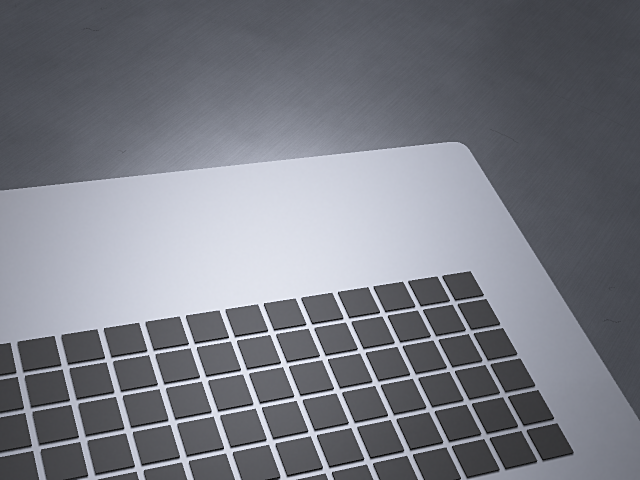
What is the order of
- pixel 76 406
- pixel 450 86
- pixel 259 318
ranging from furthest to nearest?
1. pixel 450 86
2. pixel 259 318
3. pixel 76 406

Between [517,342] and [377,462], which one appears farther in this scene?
[517,342]

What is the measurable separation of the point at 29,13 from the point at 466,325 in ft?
1.088

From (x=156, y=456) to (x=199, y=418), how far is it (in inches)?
1.07

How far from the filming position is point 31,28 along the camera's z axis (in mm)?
665

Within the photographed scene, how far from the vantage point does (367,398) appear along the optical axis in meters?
0.500

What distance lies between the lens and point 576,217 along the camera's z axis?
2.072 feet

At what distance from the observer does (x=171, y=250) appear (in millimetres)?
544

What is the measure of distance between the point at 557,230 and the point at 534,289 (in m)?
0.065

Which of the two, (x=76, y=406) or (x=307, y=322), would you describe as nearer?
(x=76, y=406)

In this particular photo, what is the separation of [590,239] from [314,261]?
16.6 cm

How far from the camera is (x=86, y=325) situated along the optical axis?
0.503 meters

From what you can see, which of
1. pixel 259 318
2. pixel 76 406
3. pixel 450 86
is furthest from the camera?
pixel 450 86

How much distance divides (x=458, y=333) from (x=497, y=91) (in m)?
0.219

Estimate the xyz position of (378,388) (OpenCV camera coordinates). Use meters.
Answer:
(0.026, 0.067, 0.507)

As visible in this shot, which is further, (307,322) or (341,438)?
(307,322)

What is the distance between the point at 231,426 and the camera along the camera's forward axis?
1.566ft

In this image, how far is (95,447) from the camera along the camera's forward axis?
459mm

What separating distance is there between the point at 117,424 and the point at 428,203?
0.217m

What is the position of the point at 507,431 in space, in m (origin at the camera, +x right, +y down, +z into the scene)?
(0.084, 0.086, 0.502)

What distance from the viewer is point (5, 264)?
0.519 metres

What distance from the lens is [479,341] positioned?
0.536 metres

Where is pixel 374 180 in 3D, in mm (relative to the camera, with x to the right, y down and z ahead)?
(29, -32, 605)
